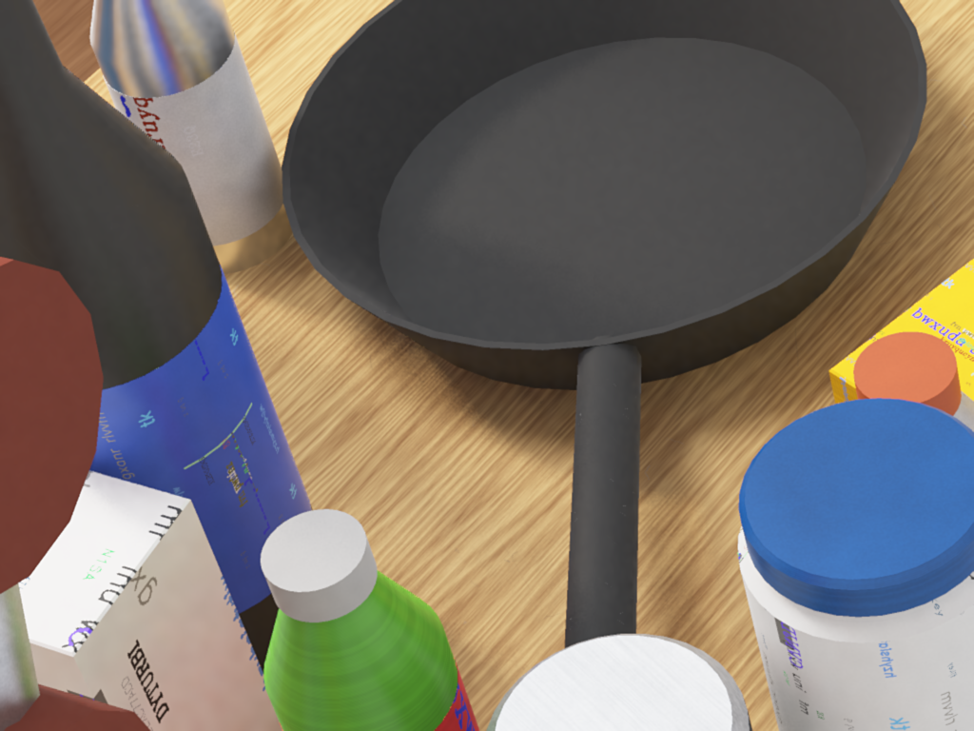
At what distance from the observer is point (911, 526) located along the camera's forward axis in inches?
31.79

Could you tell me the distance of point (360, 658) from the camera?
848mm

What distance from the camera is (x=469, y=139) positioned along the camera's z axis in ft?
3.901

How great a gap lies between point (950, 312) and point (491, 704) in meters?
0.202

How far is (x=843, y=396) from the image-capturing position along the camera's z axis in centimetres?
101.8

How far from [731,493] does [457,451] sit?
0.339ft

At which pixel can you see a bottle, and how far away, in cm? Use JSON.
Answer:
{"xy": [353, 638], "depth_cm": 84.6}

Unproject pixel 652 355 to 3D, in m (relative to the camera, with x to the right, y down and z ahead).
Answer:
(0.057, -0.003, 1.052)

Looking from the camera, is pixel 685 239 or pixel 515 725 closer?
pixel 515 725

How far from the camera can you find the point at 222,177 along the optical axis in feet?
3.734

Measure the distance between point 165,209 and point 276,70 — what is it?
14.27 inches

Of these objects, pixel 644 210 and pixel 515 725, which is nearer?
pixel 515 725

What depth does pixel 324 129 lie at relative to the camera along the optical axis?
1162 millimetres

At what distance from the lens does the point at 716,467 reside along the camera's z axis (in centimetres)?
104.4

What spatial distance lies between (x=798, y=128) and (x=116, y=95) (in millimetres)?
255

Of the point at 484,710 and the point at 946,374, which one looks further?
the point at 484,710

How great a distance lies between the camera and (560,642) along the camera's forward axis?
1.004 m

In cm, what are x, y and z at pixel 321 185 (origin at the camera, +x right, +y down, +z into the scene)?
(-6.2, -6.8, 114.6)
